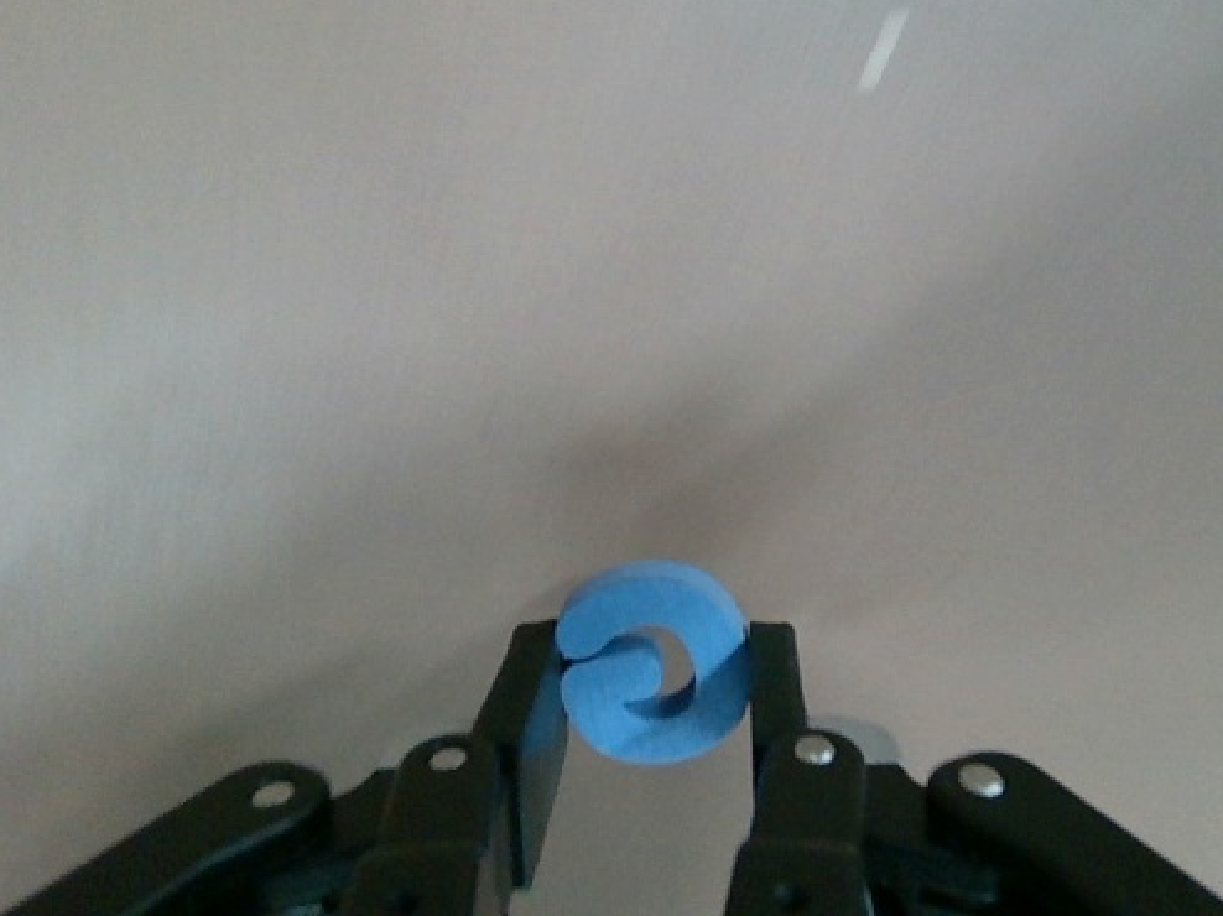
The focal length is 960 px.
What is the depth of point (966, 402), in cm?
18.5
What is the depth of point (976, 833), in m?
0.100
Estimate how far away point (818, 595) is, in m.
0.188
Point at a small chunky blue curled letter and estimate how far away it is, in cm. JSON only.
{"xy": [652, 659], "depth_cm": 14.7}
